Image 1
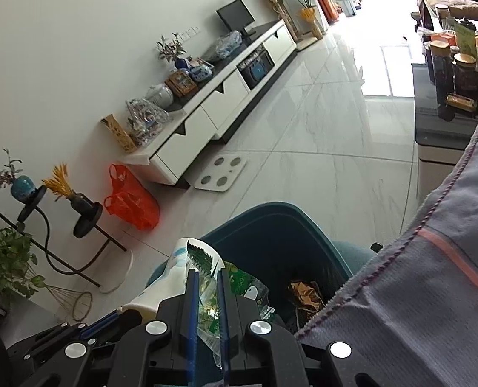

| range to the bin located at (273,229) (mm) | 276 |
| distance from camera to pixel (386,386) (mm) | 45 |
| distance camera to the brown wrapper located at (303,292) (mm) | 287 |
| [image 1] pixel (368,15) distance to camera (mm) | 2479 |
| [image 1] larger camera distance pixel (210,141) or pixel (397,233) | pixel (210,141) |
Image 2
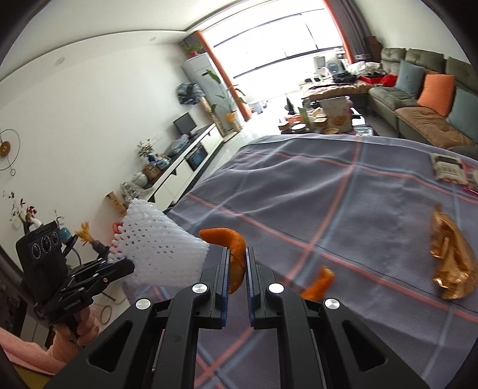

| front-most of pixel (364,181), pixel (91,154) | pixel (364,181) |
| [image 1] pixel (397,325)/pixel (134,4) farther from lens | pixel (134,4) |
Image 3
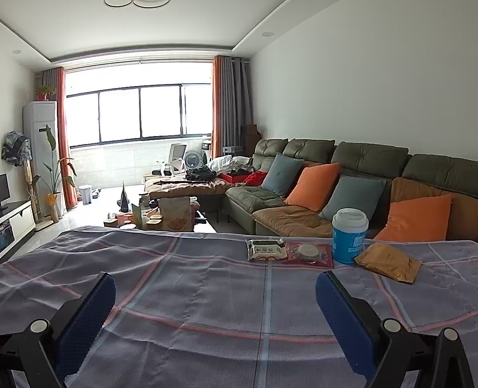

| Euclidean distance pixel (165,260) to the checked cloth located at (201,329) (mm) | 164 |
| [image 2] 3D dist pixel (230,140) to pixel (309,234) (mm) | 2964 |
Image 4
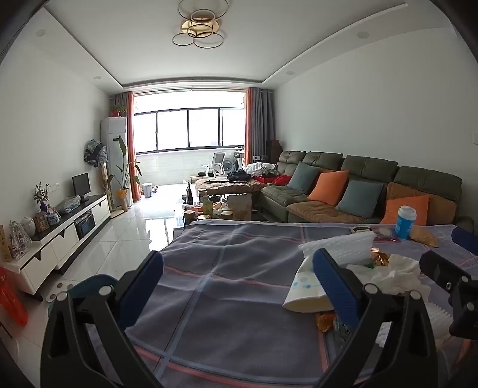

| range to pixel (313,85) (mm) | 2363 |
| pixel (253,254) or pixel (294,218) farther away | pixel (294,218) |
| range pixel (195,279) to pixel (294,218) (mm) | 1542 |
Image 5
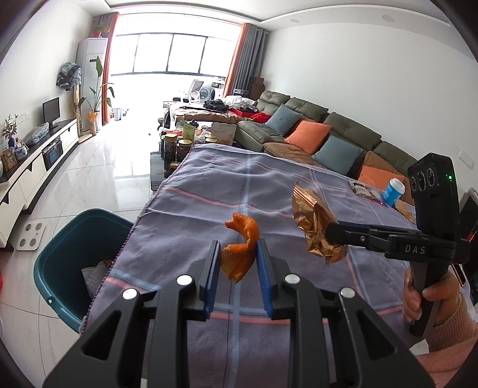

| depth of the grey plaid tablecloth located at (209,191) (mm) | 283 |
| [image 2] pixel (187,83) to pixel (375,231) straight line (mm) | 3371 |
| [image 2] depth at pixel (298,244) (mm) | 184 |
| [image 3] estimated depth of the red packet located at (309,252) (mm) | 383 |
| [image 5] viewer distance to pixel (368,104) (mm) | 1440 |
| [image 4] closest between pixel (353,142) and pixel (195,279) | pixel (195,279) |
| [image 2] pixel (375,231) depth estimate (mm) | 146 |
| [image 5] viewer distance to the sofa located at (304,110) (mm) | 2020 |
